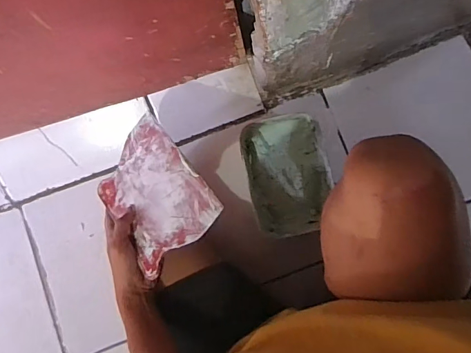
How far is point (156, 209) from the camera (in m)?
0.549
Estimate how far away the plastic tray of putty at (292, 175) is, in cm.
70.9
